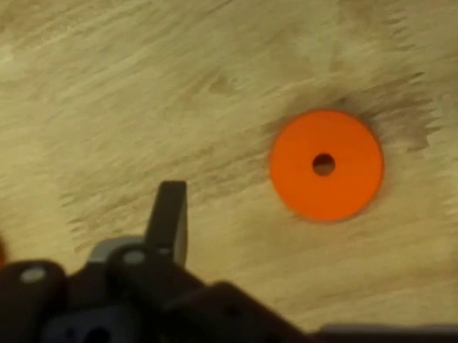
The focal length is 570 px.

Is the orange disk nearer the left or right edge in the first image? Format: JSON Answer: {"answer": "right"}
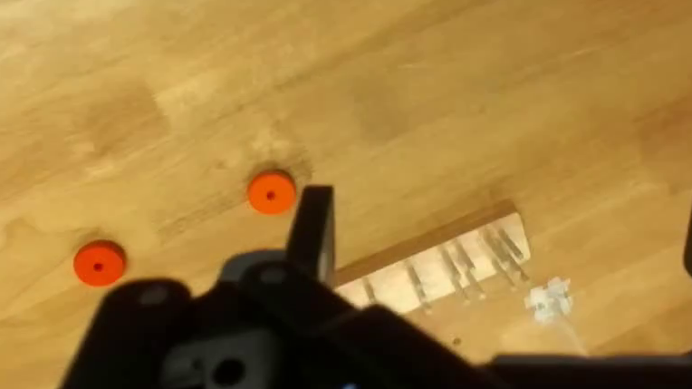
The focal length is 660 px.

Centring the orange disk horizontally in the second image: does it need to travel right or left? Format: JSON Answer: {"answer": "right"}
